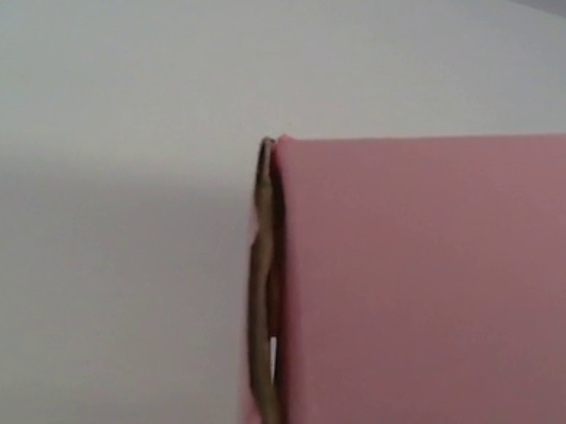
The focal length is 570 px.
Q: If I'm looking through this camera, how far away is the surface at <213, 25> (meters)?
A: 0.367 m
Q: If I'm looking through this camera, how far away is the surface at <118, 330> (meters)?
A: 0.223 m
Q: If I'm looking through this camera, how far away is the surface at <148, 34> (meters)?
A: 0.341 m
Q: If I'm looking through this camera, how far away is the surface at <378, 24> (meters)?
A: 0.433 m
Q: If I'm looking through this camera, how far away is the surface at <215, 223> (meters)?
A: 0.271 m
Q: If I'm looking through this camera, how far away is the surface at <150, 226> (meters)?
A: 0.259 m
